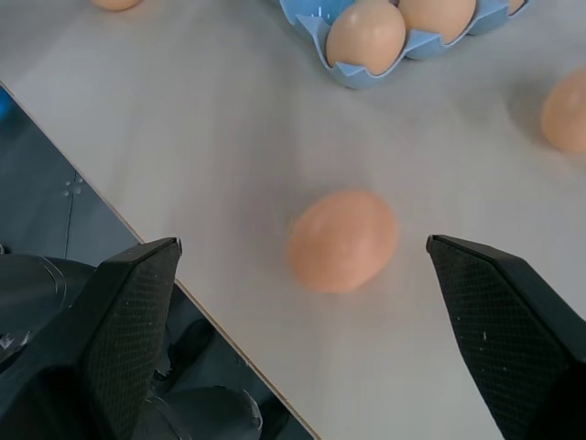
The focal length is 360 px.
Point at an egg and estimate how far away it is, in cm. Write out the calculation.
Position in the image: (344, 238)
Edges: (296, 276), (388, 206)
Size in pixels = √((388 - 296)² + (276 - 206)²) = 116 px
True size ≈ 5.4 cm
Distance from the camera = focal length × true size / size in pixels = 360 × 5.4 / 116 = 16.8 cm
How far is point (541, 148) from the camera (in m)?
0.195
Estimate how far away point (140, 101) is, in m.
0.256
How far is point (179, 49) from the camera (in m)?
0.278
